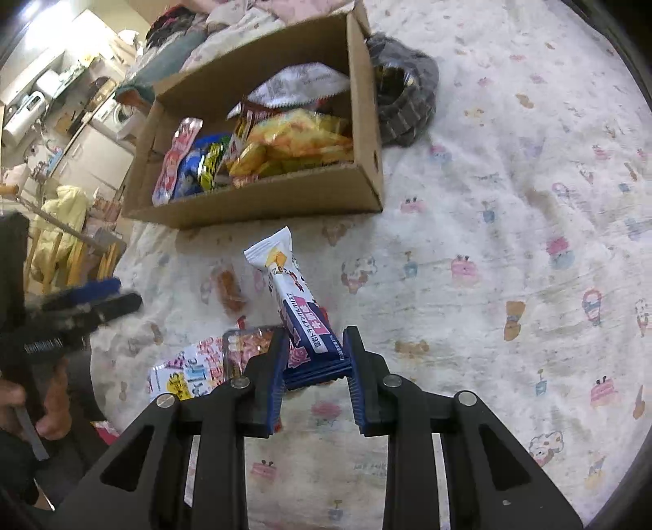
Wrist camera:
In terms of distance to the camera, between the small brown snack at 228,292 and pixel 328,77 the larger belongs to the small brown snack at 228,292.
The photo places the cloth-covered table at 509,245 at a depth of 14.7cm.
The distance between the lens and pixel 259,452 is 15.7cm.
The distance between the lens and the cardboard box at 261,204 is 19.7cm.
Relative to the camera, the white snack bag at 183,375 sits at a depth of 16.6cm.
Along the camera's viewing axis, pixel 239,75 is 22.3cm out.
From where the picture was taken, pixel 517,206 is about 15.2cm away.
